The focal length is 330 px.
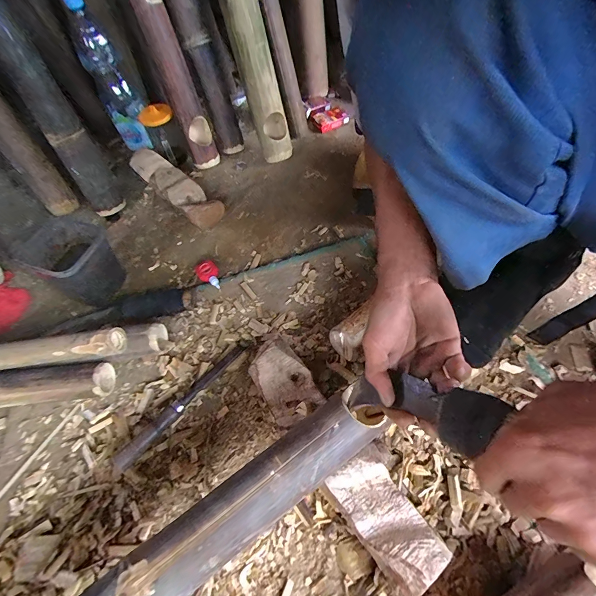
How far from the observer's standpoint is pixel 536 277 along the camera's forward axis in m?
0.42

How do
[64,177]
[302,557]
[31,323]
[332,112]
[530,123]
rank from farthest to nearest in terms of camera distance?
[332,112] > [64,177] > [31,323] > [302,557] > [530,123]

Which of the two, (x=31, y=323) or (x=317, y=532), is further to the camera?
(x=31, y=323)

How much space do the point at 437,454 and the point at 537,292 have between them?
247 millimetres

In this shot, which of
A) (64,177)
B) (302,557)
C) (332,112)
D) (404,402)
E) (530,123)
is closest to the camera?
(530,123)

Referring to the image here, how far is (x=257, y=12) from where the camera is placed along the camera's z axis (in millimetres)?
653

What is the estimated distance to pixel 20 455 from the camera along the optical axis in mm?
477

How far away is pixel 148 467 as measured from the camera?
0.46 m

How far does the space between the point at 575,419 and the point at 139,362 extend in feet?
1.82

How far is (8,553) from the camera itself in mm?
406

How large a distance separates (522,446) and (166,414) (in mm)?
437

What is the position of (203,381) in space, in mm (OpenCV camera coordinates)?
(-147, 131, 520)

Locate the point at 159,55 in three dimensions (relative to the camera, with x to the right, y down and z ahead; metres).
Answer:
(-0.290, -0.507, 0.697)

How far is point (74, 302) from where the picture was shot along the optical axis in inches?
24.58

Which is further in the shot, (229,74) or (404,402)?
(229,74)

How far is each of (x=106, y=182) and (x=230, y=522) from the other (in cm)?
84.2

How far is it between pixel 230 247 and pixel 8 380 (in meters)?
0.42

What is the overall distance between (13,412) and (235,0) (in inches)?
32.02

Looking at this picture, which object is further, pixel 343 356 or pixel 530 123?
pixel 343 356

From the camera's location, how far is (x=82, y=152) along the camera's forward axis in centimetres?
72.6

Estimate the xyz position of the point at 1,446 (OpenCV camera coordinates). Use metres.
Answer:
(-0.438, 0.220, 0.492)

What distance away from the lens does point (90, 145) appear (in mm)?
740

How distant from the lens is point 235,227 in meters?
0.72
